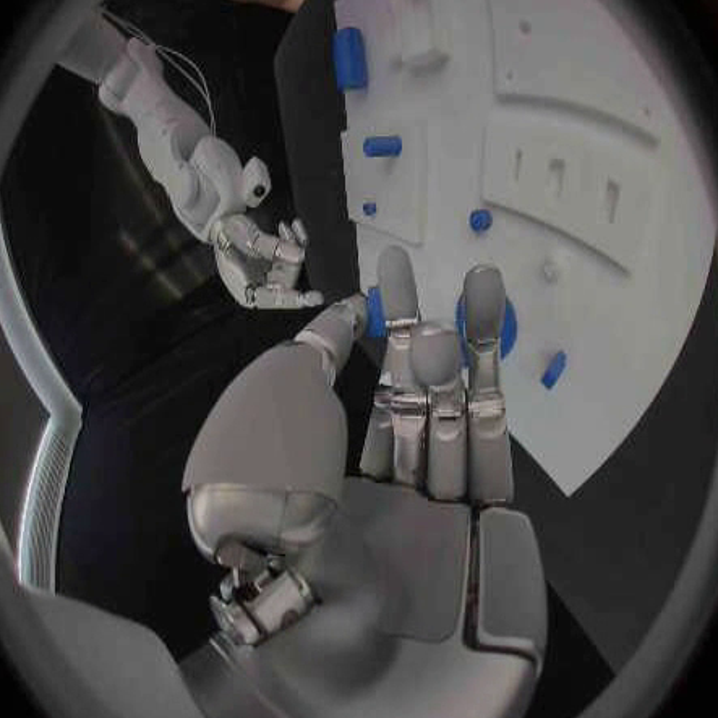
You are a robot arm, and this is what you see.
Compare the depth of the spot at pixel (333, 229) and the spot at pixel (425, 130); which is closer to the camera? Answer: spot at pixel (425, 130)
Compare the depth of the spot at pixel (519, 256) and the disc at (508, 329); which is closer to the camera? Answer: spot at pixel (519, 256)
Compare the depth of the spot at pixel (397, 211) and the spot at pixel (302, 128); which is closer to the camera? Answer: spot at pixel (397, 211)
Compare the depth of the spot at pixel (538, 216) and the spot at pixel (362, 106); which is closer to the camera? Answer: spot at pixel (538, 216)
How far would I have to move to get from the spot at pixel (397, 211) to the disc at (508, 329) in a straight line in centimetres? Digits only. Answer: 14.4
